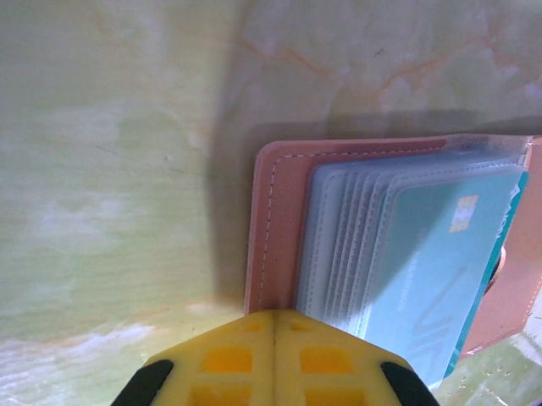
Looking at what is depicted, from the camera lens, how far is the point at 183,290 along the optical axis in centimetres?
7.9

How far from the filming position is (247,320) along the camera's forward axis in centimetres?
8.2

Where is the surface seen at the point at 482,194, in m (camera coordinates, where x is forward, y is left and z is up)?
(0.092, -0.059, 0.002)

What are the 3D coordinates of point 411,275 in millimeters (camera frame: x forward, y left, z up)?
(91, -38, -20)

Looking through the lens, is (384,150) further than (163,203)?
Yes

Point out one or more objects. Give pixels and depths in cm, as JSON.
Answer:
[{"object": "teal plastic credit card", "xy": [433, 280], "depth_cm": 9.7}, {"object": "green marbled worktop", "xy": [102, 169], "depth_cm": 6.1}]

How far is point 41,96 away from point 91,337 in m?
0.051

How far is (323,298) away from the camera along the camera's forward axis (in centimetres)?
9.0

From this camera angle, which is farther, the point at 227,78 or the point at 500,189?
the point at 500,189

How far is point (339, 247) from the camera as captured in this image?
0.084 metres

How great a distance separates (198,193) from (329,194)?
3.0cm

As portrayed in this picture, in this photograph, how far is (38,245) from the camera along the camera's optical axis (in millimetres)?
61

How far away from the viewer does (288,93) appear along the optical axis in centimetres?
7.3

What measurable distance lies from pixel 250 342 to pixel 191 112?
50mm

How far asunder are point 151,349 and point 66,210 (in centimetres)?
4.1

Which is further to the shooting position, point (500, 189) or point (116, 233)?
point (500, 189)

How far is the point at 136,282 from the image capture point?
7.3 centimetres

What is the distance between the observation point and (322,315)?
0.091 metres
